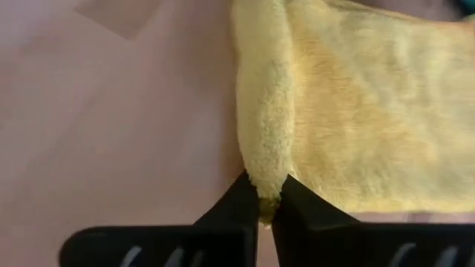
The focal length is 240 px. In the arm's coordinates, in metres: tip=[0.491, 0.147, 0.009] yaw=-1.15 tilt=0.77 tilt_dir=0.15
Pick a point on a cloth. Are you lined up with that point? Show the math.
Cloth: at (355, 93)
Going straight down, the gripper lands at: (256, 179)
Offset right in the image ≈ 0.066 m
Offset up in the image ≈ 0.057 m
Image right, in the arm's axes = (cos(yaw), sin(yaw)) = (cos(-1.15), sin(-1.15)) = (0.408, -0.913)
Image up, in the arm's axes = (-sin(yaw), cos(yaw)) = (0.913, 0.408)
Move = offset right · image right + offset up · image up = 0.066 · (0.408, -0.913) + 0.057 · (0.913, 0.408) = (0.079, -0.037) m
New position = tip + move = (0.491, 0.147) + (0.079, -0.037) = (0.570, 0.110) m
Length of the move = √(0.079² + (-0.037)²) = 0.087 m
Lined up (within 0.02 m)? 0.087 ≥ 0.02, so no
